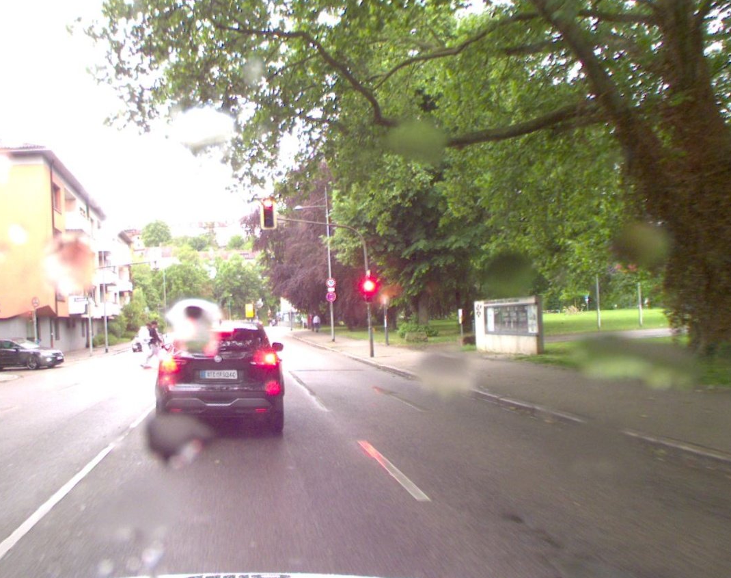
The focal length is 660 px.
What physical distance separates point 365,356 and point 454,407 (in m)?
15.2

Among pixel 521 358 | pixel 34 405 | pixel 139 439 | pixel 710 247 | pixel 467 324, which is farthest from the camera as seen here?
pixel 467 324

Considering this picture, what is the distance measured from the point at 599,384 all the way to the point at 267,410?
298 inches

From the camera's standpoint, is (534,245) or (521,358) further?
(534,245)

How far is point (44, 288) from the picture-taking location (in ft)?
115

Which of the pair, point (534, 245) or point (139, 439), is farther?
point (534, 245)

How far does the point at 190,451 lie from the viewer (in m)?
8.26

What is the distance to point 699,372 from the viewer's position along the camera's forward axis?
13.5m

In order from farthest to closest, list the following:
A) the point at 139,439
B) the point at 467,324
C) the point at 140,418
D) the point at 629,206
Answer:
the point at 467,324 → the point at 629,206 → the point at 140,418 → the point at 139,439

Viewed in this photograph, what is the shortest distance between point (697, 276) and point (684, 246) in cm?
65

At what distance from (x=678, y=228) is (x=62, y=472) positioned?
1298 centimetres

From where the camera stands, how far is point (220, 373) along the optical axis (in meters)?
8.68

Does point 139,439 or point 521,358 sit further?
point 521,358

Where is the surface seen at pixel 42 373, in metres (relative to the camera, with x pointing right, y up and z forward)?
(-12.38, -3.17, 23.25)

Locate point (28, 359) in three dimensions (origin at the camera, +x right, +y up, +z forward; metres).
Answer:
(-14.57, -2.96, 26.13)

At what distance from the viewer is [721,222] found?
14968 millimetres

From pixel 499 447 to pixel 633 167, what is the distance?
294 inches

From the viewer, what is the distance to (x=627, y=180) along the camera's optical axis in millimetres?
14045

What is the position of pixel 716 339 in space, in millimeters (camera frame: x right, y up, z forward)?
(6876, -1073, 15297)

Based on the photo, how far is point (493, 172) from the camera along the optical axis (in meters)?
19.5

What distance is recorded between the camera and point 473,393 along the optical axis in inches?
572

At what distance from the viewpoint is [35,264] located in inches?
1376

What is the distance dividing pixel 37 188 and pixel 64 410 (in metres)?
28.2
